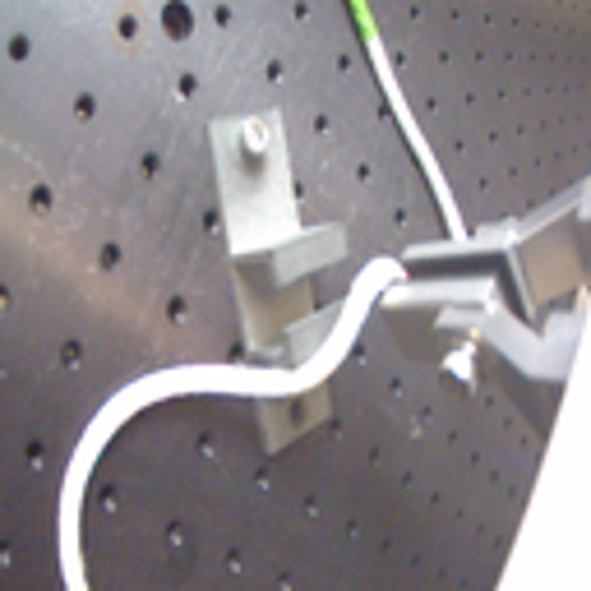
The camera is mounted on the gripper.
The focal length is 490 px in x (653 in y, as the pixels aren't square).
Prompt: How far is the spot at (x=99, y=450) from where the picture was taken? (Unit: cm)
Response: approximately 13.4 cm

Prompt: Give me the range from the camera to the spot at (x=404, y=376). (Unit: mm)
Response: approximately 208 mm

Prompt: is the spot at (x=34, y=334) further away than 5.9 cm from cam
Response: yes

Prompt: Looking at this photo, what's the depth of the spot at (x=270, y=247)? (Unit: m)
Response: approximately 0.144 m

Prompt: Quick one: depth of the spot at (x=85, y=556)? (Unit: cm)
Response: approximately 13.1 cm

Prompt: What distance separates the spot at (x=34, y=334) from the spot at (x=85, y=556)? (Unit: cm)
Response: approximately 5.3 cm

